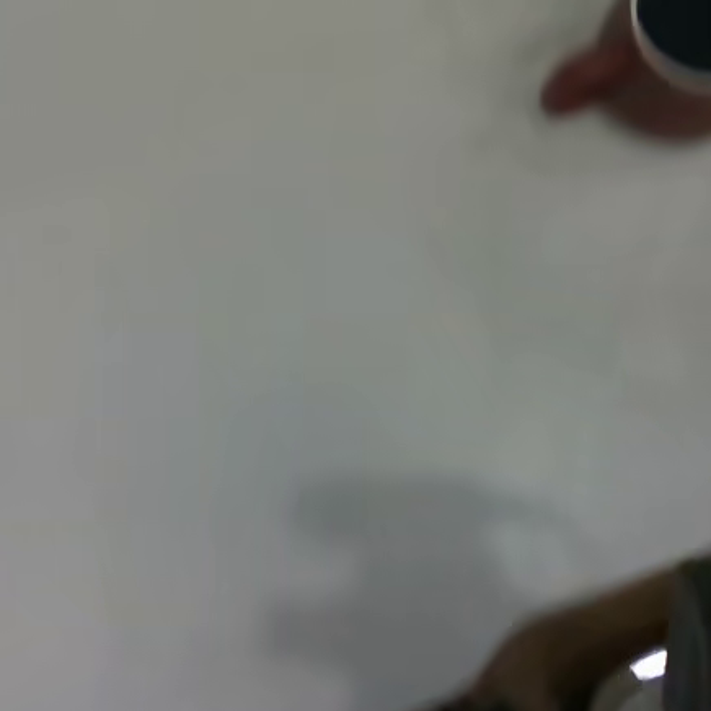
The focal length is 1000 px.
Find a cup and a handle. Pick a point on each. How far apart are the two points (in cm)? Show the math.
Cup: pixel (677, 66), depth ≈ 46.7 cm
Handle: pixel (587, 77), depth ≈ 48.5 cm
Offset across the image ≈ 3.8 cm
Depth offset = 48.5 − 46.7 = 1.8 cm
Distance = √(offset across the image² + depth offset²) = √(3.8² + 1.8²) = 4.2 cm
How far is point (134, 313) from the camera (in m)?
0.555
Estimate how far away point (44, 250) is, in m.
0.559
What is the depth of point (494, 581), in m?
0.540
